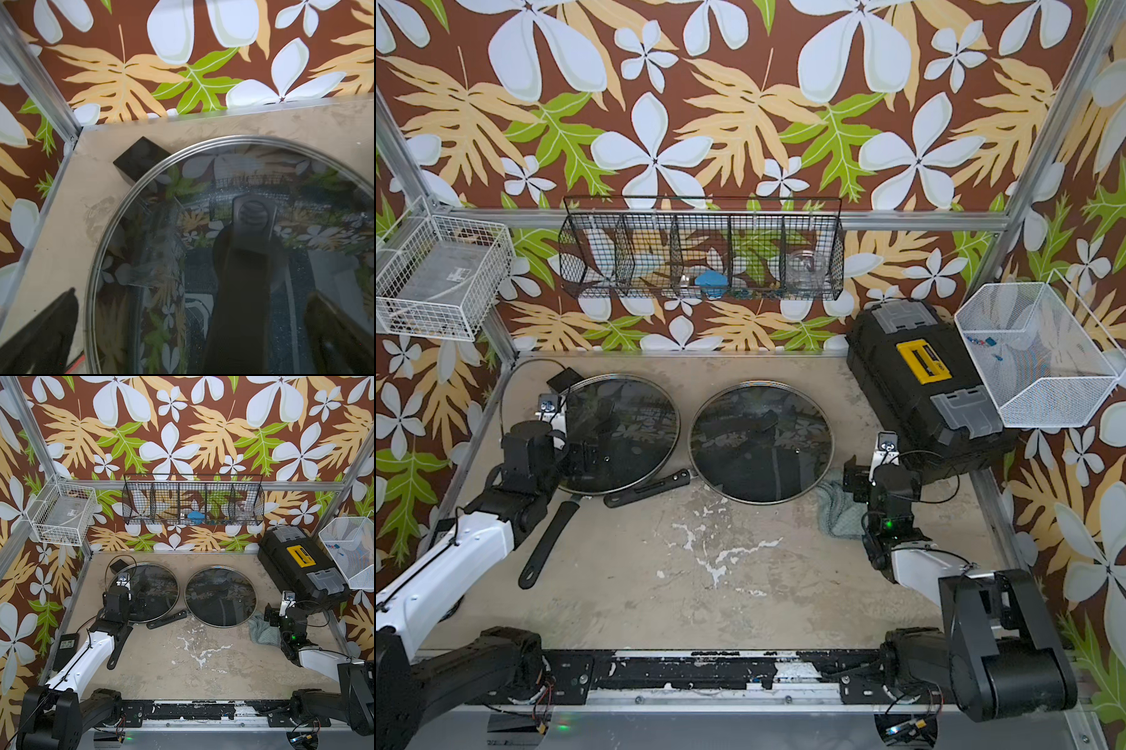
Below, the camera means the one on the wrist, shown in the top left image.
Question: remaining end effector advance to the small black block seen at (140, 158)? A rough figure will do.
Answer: 28 cm.

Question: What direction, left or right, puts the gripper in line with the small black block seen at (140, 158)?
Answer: Left.

